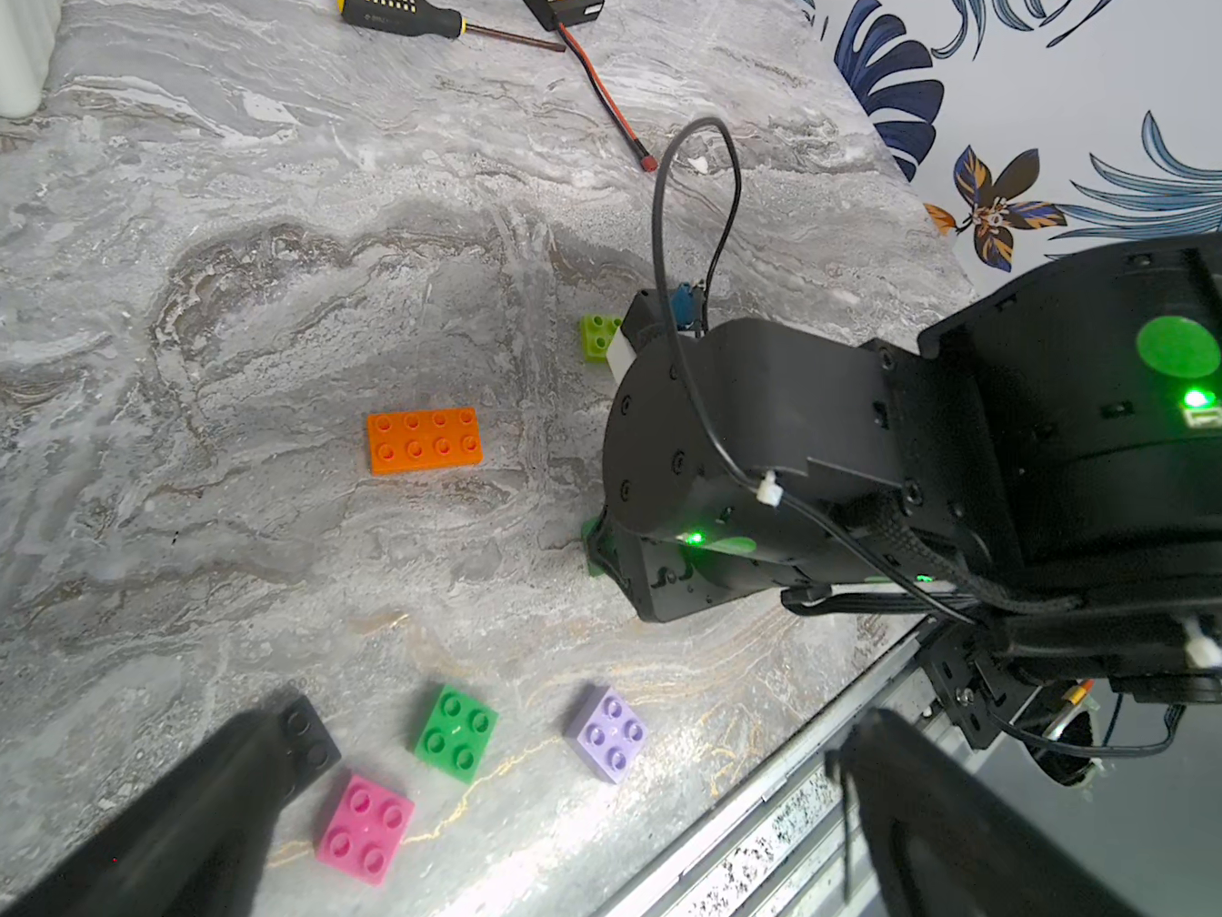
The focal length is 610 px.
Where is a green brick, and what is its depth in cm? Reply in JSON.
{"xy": [458, 728], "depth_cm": 29.9}
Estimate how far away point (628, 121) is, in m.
0.540
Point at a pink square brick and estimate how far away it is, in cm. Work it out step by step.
Pixel: (361, 837)
Edge pixels: (334, 816), (398, 846)
Span in pixels = √((398 - 334)² + (846 - 816)²) = 71 px
Physical span ≈ 3.1 cm
Depth = focal length × physical span / span in pixels = 610 × 3.1 / 71 = 26.6 cm
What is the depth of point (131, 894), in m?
0.064
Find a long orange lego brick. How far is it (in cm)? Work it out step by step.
Pixel: (415, 439)
Edge pixels: (369, 445), (478, 433)
Span in pixels = √((478 - 369)² + (445 - 433)²) = 110 px
Physical span ≈ 6.2 cm
Depth = focal length × physical span / span in pixels = 610 × 6.2 / 110 = 34.4 cm
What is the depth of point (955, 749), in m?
0.430
